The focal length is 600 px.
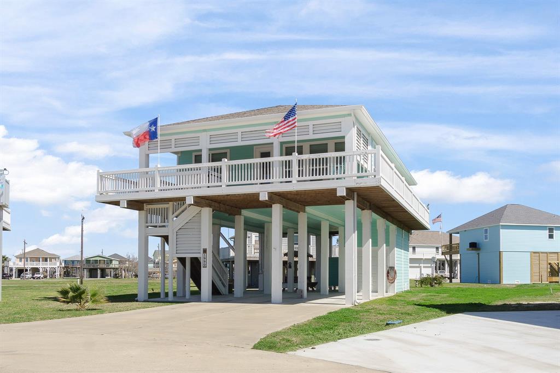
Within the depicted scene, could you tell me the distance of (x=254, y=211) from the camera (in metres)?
28.4

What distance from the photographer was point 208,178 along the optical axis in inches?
934

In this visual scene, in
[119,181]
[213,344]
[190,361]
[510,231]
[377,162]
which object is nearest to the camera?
[190,361]

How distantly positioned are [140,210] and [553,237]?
41972 mm

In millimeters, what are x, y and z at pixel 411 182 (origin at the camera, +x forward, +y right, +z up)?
(39375, 8614, 269)

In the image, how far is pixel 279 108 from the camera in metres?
25.6

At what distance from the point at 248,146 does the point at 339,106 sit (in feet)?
17.3

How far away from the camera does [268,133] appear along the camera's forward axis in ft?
71.6

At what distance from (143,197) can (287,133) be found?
616 centimetres

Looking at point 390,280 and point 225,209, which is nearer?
point 225,209

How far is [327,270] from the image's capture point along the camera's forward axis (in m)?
29.5

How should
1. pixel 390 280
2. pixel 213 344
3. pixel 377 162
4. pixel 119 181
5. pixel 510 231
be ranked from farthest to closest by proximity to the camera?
pixel 510 231 → pixel 390 280 → pixel 119 181 → pixel 377 162 → pixel 213 344

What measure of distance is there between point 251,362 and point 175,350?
1.94 m

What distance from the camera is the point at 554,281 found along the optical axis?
5262cm

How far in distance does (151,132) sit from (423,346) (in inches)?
622

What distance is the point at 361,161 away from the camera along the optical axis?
20719mm

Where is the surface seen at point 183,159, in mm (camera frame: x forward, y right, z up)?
(26953, -4327, 1189)

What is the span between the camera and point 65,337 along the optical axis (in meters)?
13.0

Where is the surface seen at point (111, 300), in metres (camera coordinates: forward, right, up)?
(24.89, -6.98, -4.72)

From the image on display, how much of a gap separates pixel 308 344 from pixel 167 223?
14.2 m

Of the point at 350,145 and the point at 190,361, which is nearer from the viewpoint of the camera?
the point at 190,361

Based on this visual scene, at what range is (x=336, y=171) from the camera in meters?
22.3
